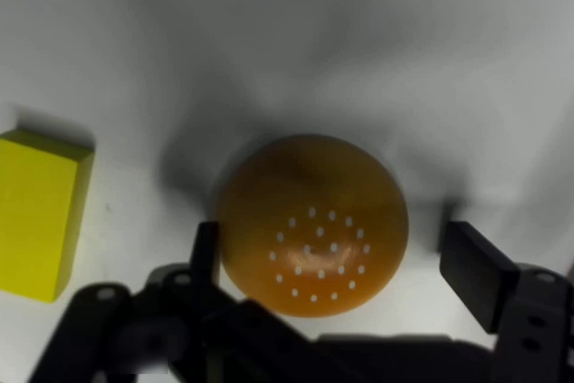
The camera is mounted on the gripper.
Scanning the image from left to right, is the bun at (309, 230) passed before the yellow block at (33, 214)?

no

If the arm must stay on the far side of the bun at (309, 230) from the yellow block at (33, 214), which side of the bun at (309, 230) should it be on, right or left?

right

